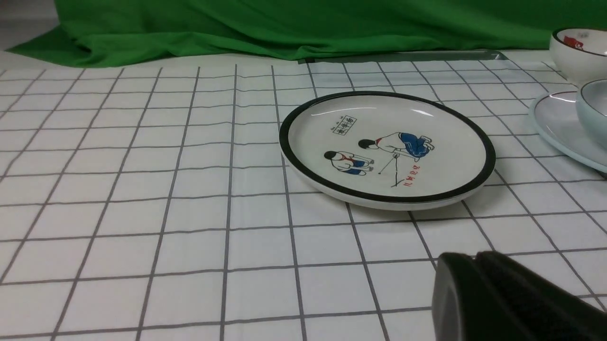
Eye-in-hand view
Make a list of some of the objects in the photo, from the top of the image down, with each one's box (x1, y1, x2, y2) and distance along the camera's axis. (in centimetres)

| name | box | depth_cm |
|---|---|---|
| green cloth | [9, 0, 607, 67] | 56.2 |
| white bowl | [550, 28, 607, 87] | 49.5 |
| light blue plate | [529, 91, 607, 173] | 44.5 |

